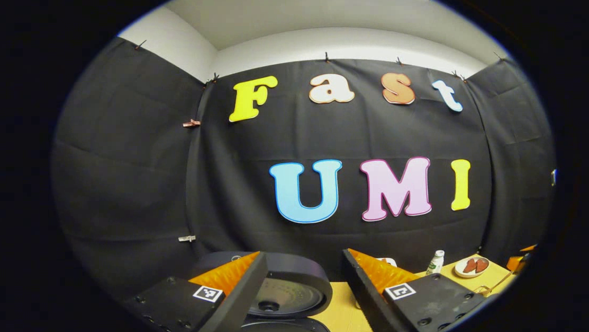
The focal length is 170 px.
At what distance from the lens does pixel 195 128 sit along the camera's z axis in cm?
91.6

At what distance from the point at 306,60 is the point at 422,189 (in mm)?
1083

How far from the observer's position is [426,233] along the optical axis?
21.85 inches

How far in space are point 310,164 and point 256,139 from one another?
0.315 metres

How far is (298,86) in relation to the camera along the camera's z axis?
0.858 meters

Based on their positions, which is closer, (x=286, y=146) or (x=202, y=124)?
(x=286, y=146)

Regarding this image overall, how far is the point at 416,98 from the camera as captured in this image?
27.43 inches

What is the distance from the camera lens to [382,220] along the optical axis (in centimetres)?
63.4

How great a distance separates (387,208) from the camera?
25.25 inches

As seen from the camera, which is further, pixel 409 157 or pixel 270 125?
pixel 270 125

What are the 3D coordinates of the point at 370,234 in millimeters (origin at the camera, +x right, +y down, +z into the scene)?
(330, 339, 632)

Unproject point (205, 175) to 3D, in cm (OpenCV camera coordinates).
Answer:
(-50.0, 5.4, 85.6)

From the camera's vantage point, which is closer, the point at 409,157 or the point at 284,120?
the point at 409,157

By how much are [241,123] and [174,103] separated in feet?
1.504

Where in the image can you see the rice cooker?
(280, 320)

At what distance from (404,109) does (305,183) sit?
67.6 cm

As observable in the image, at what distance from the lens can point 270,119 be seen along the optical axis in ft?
2.772

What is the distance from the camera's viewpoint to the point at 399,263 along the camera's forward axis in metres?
0.556
